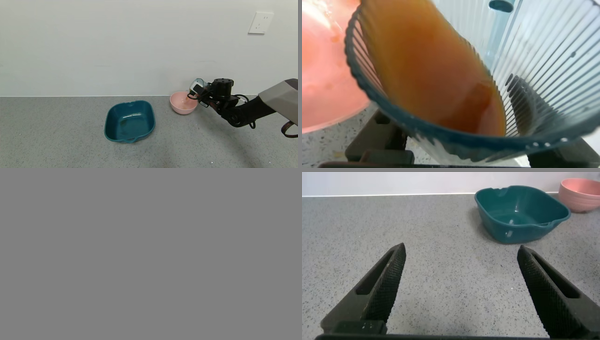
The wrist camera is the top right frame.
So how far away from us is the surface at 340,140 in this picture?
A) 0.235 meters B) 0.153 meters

B) 0.153 meters

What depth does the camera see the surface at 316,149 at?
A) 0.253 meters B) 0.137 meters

B) 0.137 meters

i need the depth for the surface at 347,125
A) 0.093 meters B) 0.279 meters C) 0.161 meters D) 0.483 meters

C) 0.161 meters

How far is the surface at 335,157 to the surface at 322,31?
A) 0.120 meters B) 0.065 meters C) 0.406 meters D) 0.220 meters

A) 0.120 meters

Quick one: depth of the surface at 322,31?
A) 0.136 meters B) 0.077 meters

A) 0.136 meters

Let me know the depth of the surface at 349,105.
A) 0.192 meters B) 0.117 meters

B) 0.117 meters

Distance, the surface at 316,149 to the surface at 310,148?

0.005 meters

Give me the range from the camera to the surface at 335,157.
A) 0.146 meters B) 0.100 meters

A) 0.146 meters

